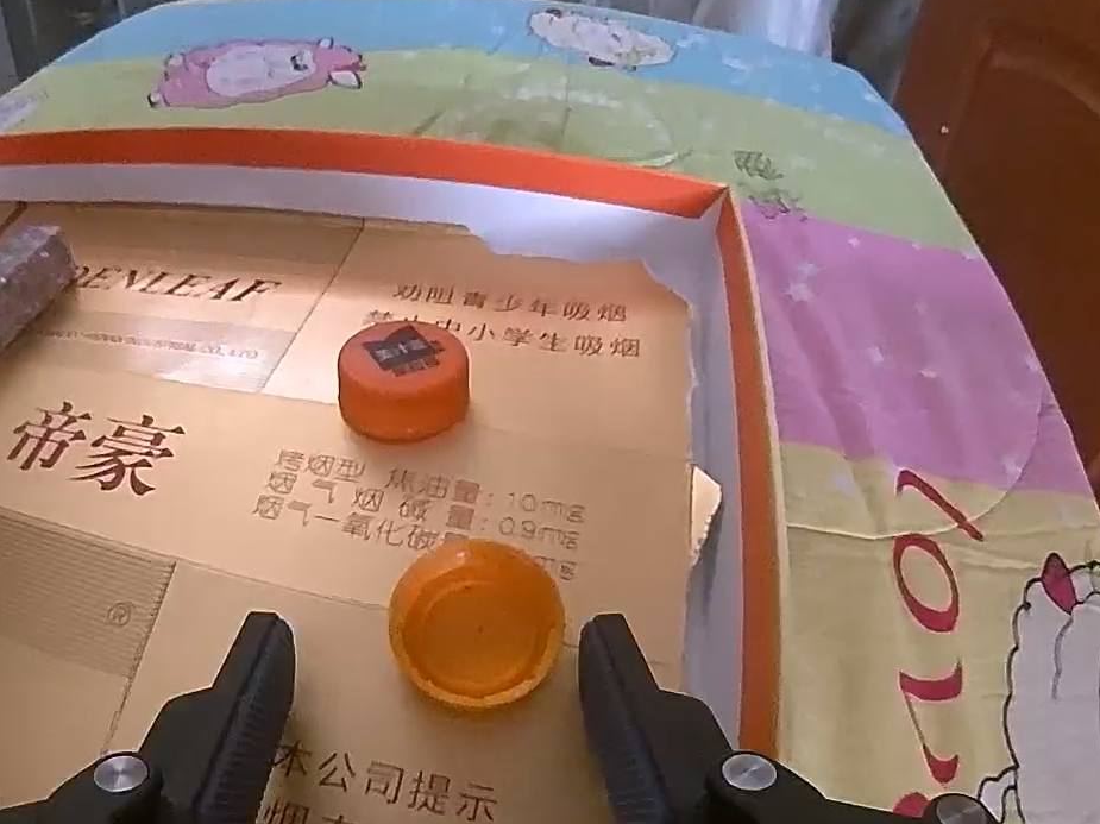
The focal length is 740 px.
- the round orange plastic cap aperture needed: 2.9 cm.
- the round orange plastic cap z distance from camera: 15.6 cm.
